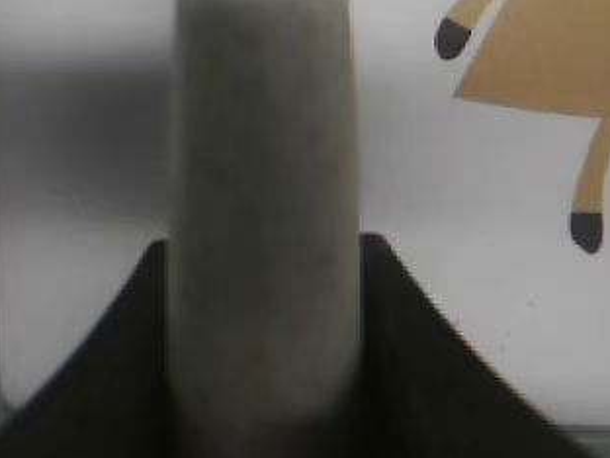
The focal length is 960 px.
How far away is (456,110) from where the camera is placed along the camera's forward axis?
0.510 feet

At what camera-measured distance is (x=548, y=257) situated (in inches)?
6.40

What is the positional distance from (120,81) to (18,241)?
0.033 meters

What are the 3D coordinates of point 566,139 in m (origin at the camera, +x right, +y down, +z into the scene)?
(0.042, -0.015, 0.157)

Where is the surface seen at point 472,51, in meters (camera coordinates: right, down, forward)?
(0.027, -0.028, 0.153)

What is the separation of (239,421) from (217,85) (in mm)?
31

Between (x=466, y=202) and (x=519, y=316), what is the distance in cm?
2.2

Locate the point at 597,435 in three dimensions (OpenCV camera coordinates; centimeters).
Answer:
(5.0, 3.5, 17.2)

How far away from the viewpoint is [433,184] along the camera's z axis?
159 mm

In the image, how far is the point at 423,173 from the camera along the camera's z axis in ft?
0.521

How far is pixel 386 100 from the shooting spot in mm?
155

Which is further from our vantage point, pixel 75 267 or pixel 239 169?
pixel 75 267

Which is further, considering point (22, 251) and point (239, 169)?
point (22, 251)

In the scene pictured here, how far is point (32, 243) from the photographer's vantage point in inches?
6.44

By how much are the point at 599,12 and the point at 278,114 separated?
0.272 feet

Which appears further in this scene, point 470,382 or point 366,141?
point 366,141

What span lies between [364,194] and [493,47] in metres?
0.032

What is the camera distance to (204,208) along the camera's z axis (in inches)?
3.55

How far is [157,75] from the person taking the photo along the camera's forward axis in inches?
6.10

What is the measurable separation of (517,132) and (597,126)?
0.013 meters

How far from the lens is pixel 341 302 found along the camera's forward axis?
94 mm
